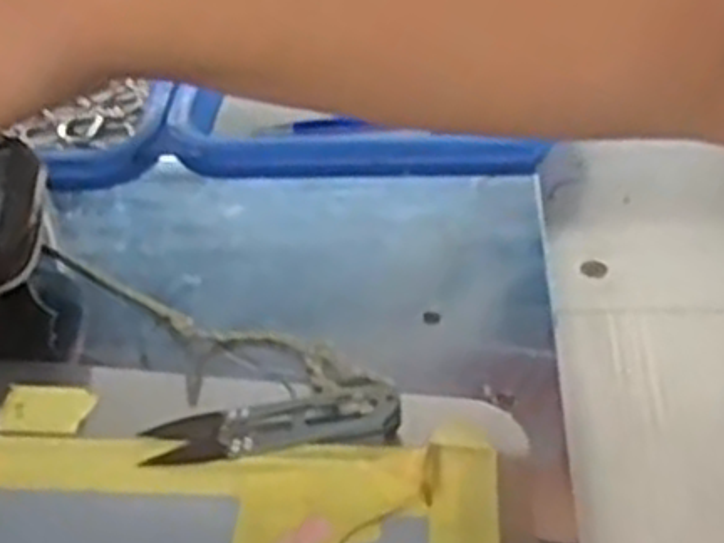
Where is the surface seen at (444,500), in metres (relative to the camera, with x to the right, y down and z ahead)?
(0.030, 0.084, 0.408)

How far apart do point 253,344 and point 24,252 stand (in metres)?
0.110

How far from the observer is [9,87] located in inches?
15.97

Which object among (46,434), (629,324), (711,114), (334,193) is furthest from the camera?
(334,193)

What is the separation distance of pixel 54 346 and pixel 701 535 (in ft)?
0.949

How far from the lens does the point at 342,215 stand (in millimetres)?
541

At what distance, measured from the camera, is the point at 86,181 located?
585mm

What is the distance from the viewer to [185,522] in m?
0.406

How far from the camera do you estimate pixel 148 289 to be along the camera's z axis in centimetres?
50.6

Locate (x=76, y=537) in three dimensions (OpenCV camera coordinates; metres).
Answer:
(-0.106, 0.099, 0.401)

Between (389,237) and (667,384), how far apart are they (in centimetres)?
14.1

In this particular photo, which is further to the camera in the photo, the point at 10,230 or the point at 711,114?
the point at 10,230

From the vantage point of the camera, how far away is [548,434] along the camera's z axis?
0.437 metres

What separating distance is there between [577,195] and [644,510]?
0.190 meters

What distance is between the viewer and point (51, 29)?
1.310ft

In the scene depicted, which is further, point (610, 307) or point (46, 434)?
point (610, 307)

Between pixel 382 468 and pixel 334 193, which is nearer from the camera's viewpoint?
pixel 382 468

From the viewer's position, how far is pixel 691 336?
0.491 m

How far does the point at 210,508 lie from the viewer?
16.14 inches

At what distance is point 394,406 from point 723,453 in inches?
5.04

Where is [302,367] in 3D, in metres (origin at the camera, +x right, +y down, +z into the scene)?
(-0.025, 0.040, 0.460)

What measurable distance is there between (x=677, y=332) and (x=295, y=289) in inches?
6.59

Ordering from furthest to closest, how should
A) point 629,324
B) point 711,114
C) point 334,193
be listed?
1. point 334,193
2. point 629,324
3. point 711,114
